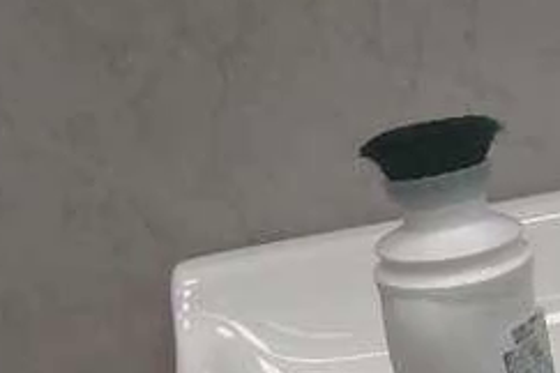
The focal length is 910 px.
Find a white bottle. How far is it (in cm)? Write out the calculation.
Location: (462, 314)
Opposite edges: (386, 329), (536, 303)
Size in the image = sqrt((536 - 386)^2 + (329 - 303)^2) = 152 px
Physical size ≈ 3.6 cm
Distance from the camera = focal length * physical size / size in the image = 910 * 3.6 / 152 = 21.6 cm
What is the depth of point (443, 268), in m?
0.209
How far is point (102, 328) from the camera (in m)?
0.413
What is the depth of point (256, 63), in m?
0.389
